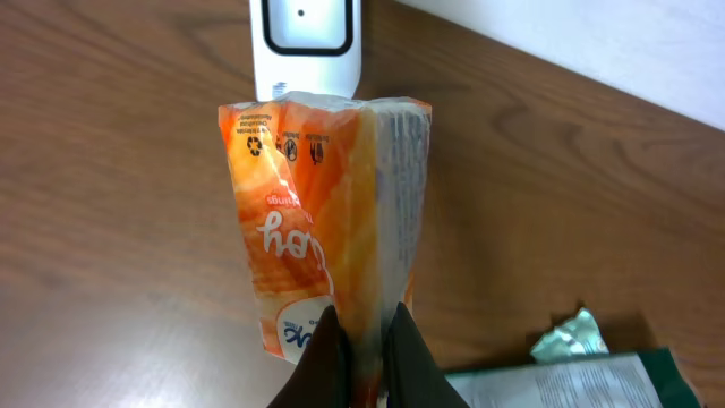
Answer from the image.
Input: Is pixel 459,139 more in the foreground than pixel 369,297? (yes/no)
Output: no
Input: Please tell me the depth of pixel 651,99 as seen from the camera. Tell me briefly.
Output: Roughly 18.1 inches.
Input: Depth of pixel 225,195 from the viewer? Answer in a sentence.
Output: I'd estimate 13.1 inches.
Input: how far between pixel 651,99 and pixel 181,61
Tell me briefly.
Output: Approximately 21.5 inches.
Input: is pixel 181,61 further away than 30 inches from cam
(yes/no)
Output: no
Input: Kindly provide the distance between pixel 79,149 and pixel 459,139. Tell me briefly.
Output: Roughly 14.0 inches in a straight line.
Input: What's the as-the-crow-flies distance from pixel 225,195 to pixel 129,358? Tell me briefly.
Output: roughly 6.2 inches
